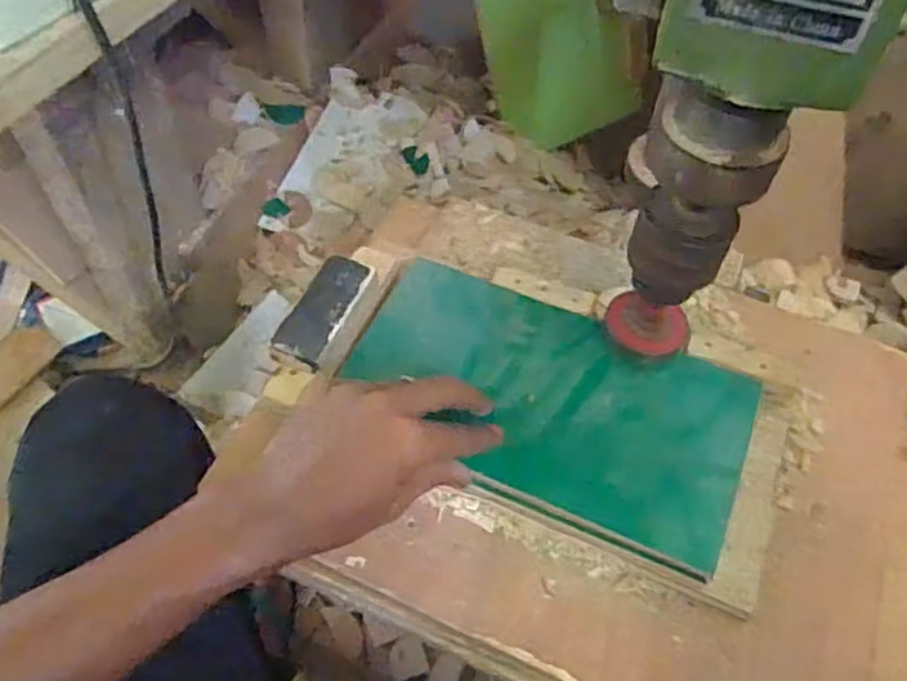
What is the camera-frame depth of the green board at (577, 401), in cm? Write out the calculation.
Edge pixels: (358, 337), (737, 489)
True size across the line of sight ≈ 25.7 cm
Apparent size = sqrt((737 - 358)^2 + (489 - 337)^2) = 408 px
Focal length ≈ 720 px
Depth = focal length * true size / apparent size = 720 * 25.7 / 408 = 45.4 cm
